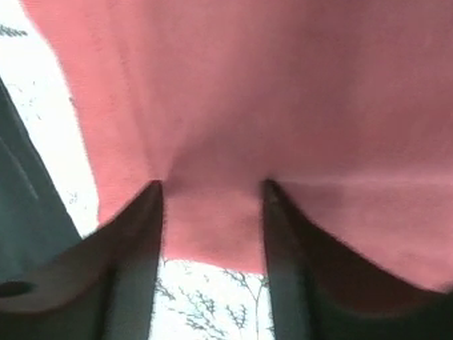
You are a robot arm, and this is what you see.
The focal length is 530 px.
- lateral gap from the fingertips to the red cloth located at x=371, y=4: Right by 32 millimeters
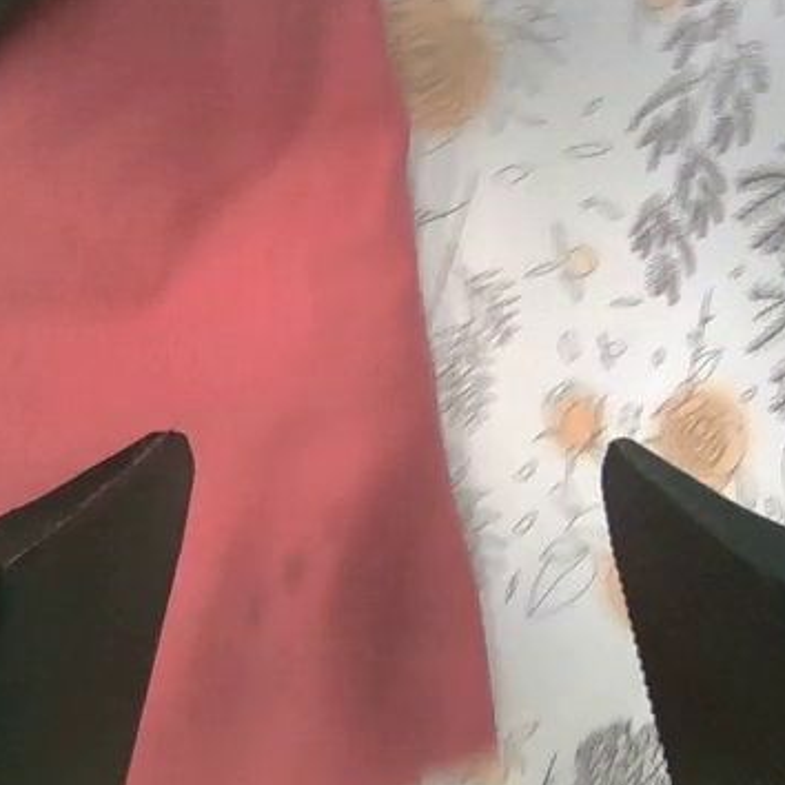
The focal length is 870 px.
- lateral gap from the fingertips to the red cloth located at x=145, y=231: Left by 73 millimeters
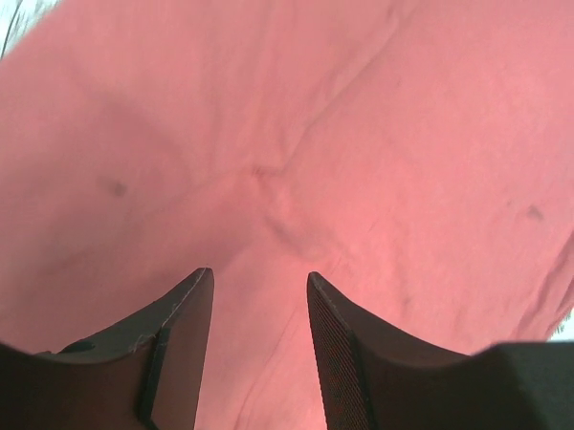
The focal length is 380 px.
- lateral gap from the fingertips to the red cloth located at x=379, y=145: Right by 67 millimeters
